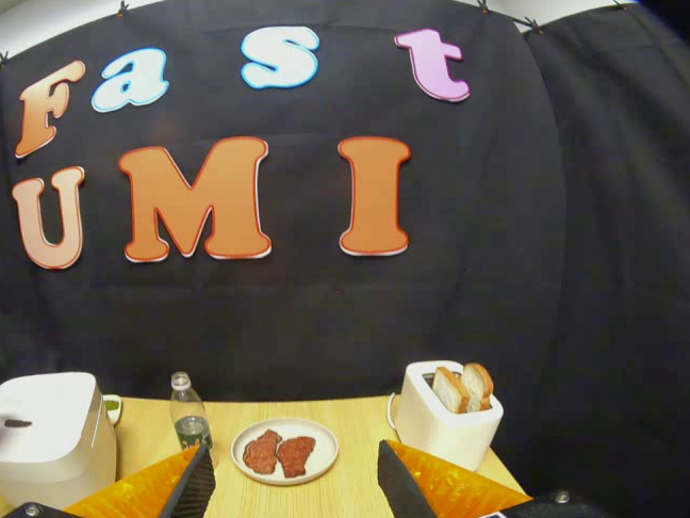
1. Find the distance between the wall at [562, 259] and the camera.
~32.4 inches
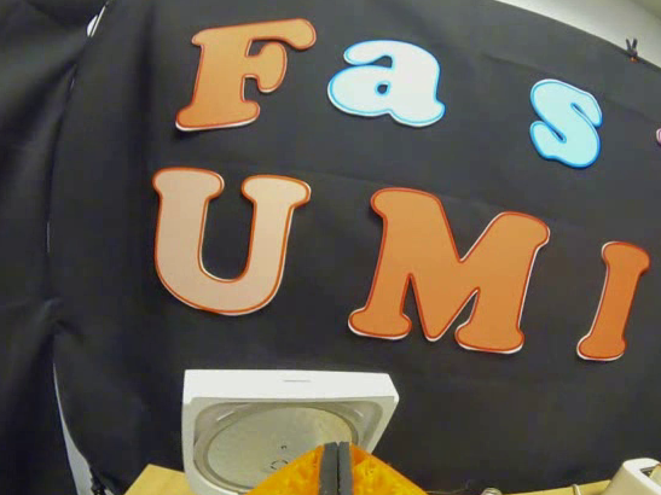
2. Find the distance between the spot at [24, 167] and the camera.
~24.9 inches
